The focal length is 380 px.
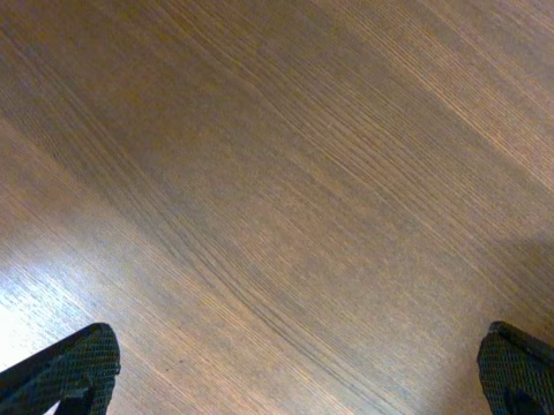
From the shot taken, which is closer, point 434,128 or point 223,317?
point 434,128

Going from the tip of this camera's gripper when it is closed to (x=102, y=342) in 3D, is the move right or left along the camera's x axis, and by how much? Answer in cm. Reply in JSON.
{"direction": "left", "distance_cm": 4.8}

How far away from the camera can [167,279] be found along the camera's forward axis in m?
0.374

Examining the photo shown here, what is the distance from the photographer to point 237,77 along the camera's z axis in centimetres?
36.4

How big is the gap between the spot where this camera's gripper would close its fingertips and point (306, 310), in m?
0.271

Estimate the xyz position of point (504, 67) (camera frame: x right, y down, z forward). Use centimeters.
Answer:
(21.4, -13.2, 33.3)

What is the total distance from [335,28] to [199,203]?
0.212 metres

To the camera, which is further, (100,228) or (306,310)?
(100,228)

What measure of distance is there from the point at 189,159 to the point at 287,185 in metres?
0.098

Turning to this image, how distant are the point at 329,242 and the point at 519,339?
278 mm

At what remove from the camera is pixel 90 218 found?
38.3 cm

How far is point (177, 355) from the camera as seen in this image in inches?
14.70

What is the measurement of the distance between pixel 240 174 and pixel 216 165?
25 millimetres

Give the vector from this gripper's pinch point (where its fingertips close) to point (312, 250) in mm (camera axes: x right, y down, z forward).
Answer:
(27, 7, 262)

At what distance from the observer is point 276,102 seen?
360 mm

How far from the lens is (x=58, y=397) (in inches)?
2.99

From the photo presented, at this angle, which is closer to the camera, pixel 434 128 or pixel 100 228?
pixel 434 128

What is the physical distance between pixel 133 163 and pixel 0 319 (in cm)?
20.9

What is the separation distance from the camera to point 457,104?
339mm

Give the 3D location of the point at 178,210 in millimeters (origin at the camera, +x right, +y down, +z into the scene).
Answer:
(-95, 3, 372)

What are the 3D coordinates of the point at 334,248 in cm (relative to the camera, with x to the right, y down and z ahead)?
(5.5, 3.9, 35.4)

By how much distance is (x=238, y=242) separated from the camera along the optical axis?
0.365 metres

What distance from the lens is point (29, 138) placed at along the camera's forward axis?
39.0cm

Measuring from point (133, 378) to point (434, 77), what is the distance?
16.24 inches

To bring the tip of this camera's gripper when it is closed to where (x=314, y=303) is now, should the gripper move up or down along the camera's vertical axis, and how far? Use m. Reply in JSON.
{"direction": "down", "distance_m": 0.058}
